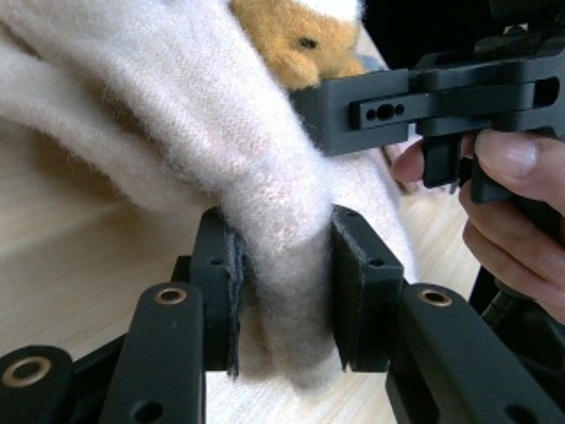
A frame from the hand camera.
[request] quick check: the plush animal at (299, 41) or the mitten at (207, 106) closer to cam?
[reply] The mitten.
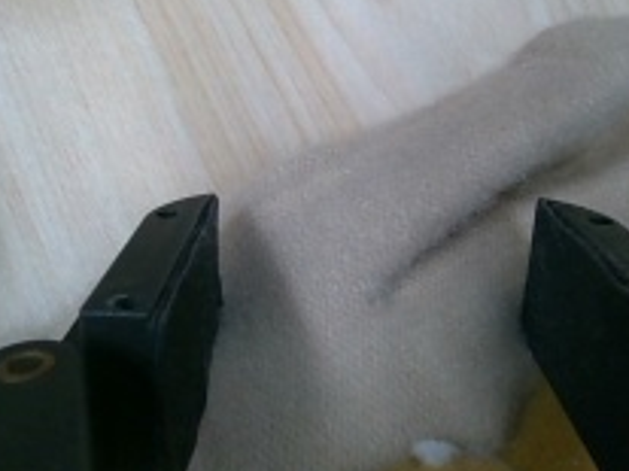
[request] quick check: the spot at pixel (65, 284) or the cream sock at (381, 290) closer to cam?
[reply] The cream sock at (381, 290).
